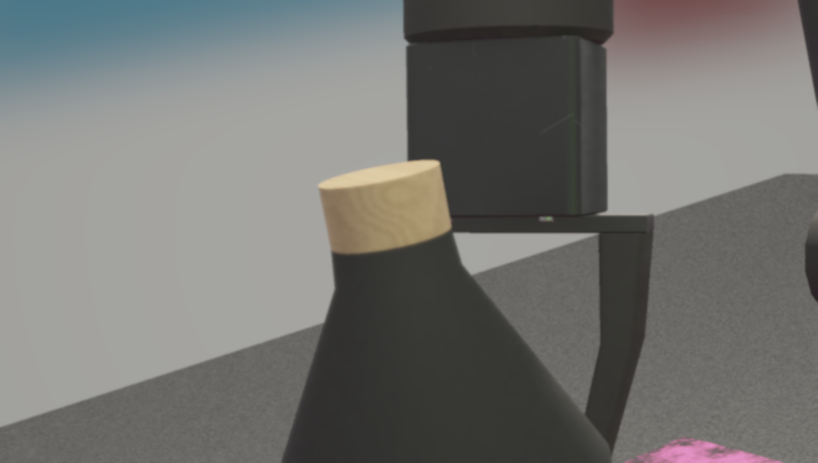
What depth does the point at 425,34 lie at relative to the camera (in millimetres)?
433

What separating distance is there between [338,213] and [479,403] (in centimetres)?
5.6

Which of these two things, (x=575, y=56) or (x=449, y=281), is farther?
(x=575, y=56)

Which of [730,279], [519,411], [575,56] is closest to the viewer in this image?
[519,411]

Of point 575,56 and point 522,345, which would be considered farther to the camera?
point 575,56

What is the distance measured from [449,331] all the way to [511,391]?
2.0cm

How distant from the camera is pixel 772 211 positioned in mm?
5597

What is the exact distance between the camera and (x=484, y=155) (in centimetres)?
43.2

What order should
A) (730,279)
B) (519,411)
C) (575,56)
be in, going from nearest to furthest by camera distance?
(519,411) → (575,56) → (730,279)

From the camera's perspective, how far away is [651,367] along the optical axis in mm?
3840

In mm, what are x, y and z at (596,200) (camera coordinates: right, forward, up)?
(62, 447, 10)

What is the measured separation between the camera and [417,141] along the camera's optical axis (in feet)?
1.443

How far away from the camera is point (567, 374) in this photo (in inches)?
154.22

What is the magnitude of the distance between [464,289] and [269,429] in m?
3.683

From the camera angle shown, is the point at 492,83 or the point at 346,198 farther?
the point at 492,83

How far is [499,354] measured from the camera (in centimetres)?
31.8

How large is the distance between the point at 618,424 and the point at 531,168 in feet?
0.308

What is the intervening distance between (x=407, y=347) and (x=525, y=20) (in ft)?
0.478

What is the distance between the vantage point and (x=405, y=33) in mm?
446

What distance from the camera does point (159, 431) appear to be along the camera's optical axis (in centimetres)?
412.8

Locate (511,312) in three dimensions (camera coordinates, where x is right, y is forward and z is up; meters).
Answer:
(0.364, 4.764, -0.285)

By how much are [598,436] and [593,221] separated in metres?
0.118

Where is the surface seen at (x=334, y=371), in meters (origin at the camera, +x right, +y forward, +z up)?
(-0.018, 0.319, -0.033)
